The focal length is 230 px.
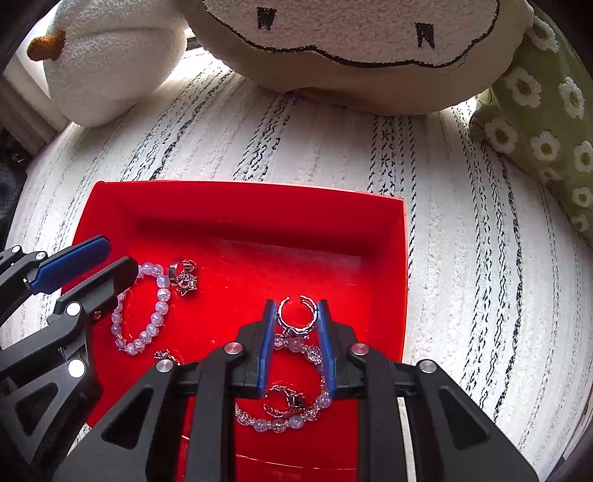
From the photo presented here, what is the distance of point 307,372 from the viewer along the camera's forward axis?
0.407ft

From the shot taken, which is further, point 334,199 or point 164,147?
point 164,147

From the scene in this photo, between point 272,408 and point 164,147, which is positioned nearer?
point 272,408

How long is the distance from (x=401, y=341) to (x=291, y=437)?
0.330 feet

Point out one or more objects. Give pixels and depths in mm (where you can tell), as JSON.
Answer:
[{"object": "silver open ring", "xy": [296, 309]}, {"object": "striped cover", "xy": [463, 259], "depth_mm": 142}, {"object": "red tray", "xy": [237, 207], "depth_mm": 128}]

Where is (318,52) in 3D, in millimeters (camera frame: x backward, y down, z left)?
(-129, -150, -19)

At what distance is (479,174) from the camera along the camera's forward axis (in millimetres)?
165

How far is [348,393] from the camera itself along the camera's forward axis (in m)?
0.065

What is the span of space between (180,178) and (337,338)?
178 mm

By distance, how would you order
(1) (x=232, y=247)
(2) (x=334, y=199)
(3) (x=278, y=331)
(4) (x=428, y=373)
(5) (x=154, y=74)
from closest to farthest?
(4) (x=428, y=373) → (2) (x=334, y=199) → (3) (x=278, y=331) → (1) (x=232, y=247) → (5) (x=154, y=74)

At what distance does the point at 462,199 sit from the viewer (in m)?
0.157

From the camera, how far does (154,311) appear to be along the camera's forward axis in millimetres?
140

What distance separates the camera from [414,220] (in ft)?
0.504

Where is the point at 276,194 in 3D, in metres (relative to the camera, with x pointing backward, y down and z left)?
(-0.112, -0.026, 0.009)

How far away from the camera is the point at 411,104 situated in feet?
0.530

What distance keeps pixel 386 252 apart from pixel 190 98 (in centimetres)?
27.9

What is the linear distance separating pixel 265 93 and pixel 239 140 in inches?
3.03

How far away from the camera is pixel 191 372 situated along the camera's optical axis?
6.9 cm
